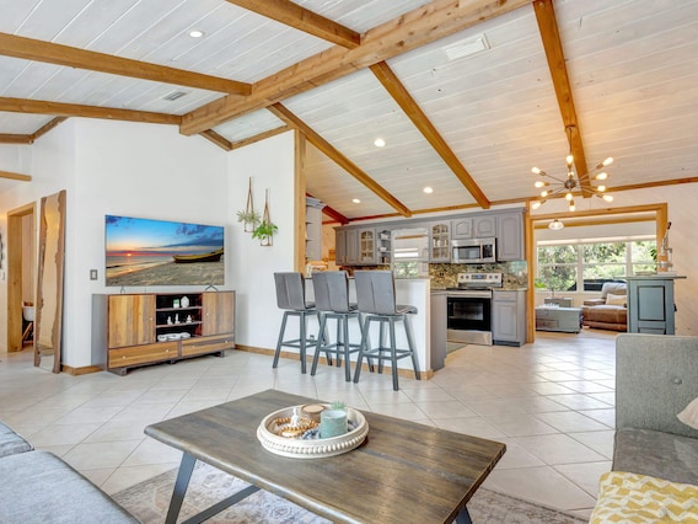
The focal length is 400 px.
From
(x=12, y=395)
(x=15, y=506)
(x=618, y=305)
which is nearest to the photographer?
(x=15, y=506)

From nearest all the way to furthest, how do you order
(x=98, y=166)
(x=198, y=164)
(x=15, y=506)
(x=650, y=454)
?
(x=15, y=506) → (x=650, y=454) → (x=98, y=166) → (x=198, y=164)

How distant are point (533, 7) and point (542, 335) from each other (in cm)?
595

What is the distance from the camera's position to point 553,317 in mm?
7898

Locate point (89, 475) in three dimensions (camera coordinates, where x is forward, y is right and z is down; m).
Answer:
(2.19, -1.39, 1.14)

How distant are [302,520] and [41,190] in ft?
17.9

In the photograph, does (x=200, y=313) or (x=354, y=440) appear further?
(x=200, y=313)

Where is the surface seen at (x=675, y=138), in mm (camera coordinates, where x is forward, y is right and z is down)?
(4706, 3868, -1463)

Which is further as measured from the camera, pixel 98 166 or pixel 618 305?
pixel 618 305

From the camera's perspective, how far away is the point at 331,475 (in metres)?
1.28

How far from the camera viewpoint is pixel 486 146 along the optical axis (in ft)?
17.5

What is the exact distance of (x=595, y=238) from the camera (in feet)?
32.1

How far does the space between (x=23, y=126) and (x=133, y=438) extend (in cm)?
453

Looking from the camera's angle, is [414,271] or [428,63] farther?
[414,271]

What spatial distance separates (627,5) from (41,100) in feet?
17.9

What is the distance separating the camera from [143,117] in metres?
4.99

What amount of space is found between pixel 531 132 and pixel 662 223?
2.61 meters

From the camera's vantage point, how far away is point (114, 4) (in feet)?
9.22

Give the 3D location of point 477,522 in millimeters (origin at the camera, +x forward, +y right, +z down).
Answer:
(1734, 556, 1123)

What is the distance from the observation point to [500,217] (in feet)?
22.0

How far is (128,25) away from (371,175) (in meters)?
4.09

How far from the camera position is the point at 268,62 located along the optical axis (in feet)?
13.2

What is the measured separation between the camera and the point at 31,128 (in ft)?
17.1
